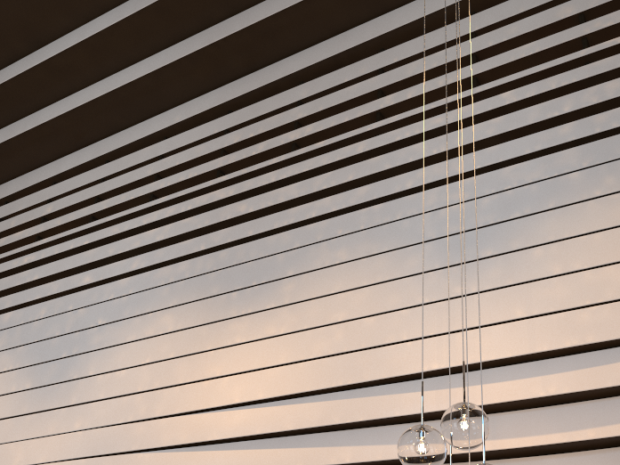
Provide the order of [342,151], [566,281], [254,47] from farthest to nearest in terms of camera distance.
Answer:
1. [254,47]
2. [342,151]
3. [566,281]

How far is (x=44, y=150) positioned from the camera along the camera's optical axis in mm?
6436

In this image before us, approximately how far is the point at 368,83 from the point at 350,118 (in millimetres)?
273

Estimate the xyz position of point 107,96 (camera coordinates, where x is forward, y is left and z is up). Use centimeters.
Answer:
(589, 149, 98)

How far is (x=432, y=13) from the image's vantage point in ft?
16.0

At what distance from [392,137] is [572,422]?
1.93 meters

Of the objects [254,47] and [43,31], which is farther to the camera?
[43,31]

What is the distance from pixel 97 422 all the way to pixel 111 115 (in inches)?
99.8

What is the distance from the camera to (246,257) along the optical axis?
4.57 m

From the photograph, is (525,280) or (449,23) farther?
(449,23)

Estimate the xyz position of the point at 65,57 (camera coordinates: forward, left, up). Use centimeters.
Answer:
(586, 177, 126)

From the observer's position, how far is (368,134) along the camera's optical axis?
469cm

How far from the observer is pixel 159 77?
18.7 feet

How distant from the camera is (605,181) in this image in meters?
3.60

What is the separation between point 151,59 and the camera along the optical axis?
5.74 m

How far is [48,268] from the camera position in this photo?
5.61 meters

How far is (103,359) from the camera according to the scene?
4.76 m

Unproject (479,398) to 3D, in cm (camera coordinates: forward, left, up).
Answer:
(339, -74, -72)

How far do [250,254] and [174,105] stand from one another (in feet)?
5.98

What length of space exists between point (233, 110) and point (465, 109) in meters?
1.93

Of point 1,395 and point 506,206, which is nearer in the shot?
point 506,206

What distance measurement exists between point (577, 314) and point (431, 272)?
2.49 ft

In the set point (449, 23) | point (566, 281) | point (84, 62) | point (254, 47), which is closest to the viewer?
point (566, 281)
